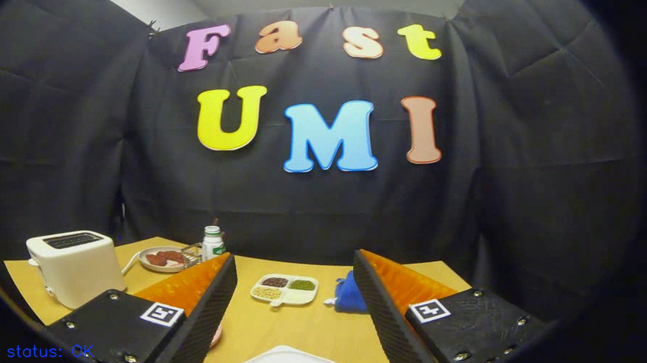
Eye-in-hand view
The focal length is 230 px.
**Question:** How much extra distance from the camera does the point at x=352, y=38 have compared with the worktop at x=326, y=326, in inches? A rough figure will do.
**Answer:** Behind the worktop at x=326, y=326, at a greater camera distance, sits the point at x=352, y=38, by 16 inches.

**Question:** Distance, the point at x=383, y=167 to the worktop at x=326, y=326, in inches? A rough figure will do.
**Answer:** Measured in 3D, the distance from the point at x=383, y=167 to the worktop at x=326, y=326 is 24 inches.

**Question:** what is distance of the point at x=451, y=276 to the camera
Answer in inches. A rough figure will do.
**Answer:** The point at x=451, y=276 lies at roughly 22 inches from the camera.

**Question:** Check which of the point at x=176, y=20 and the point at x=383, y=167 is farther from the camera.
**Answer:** As for the point at x=176, y=20 and the point at x=383, y=167, the farther away is the point at x=176, y=20.

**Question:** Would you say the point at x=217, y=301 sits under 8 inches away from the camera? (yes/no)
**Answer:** Yes.

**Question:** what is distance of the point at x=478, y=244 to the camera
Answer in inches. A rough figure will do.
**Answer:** Along the camera's viewing axis, the point at x=478, y=244 is 31 inches out.

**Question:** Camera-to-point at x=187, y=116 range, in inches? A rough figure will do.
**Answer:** The camera sees the point at x=187, y=116 at a depth of 33 inches.

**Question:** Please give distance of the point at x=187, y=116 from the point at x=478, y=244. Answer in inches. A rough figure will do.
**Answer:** Going straight from the point at x=187, y=116 to the point at x=478, y=244 covers 55 inches.

